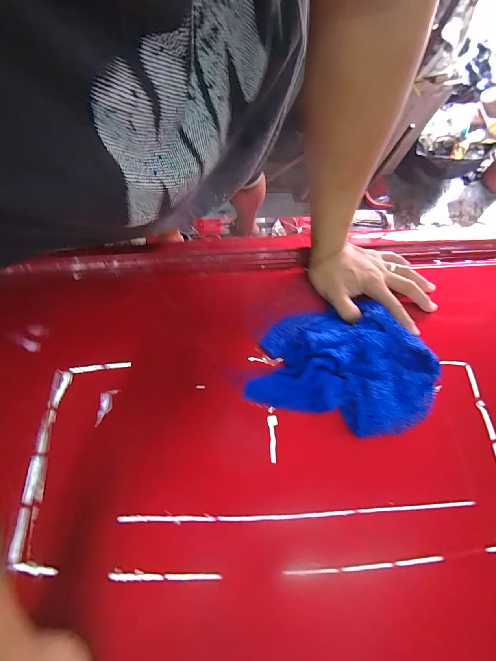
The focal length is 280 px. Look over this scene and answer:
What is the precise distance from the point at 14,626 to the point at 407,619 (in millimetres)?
1545

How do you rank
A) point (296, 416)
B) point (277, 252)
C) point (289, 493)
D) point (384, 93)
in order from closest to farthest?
1. point (384, 93)
2. point (277, 252)
3. point (289, 493)
4. point (296, 416)

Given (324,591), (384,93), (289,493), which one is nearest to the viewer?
(384,93)

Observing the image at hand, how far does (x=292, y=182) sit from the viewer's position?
2125 mm

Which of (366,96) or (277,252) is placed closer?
(366,96)

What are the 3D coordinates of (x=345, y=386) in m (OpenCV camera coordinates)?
(0.118, 0.068, 0.338)

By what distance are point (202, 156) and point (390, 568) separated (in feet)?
5.683

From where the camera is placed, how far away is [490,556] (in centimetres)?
107.8

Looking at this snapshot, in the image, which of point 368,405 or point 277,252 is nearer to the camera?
point 368,405

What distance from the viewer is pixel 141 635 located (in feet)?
3.775

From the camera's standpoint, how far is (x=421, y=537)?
1254 millimetres

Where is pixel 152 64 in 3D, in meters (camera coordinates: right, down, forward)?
(-0.059, -0.164, 0.172)

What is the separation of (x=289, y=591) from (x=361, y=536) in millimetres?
424

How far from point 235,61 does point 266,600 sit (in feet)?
6.024

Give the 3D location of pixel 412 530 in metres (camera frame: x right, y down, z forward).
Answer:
(0.760, 0.923, 1.288)

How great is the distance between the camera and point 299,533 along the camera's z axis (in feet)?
4.781

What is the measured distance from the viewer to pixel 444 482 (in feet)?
4.275

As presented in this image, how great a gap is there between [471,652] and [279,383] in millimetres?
1485

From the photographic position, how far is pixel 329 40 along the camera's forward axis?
0.251 meters

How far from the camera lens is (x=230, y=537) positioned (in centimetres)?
148.6

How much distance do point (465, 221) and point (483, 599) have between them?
7.889 feet

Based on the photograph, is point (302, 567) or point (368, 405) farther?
point (302, 567)

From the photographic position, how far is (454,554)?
3.780ft
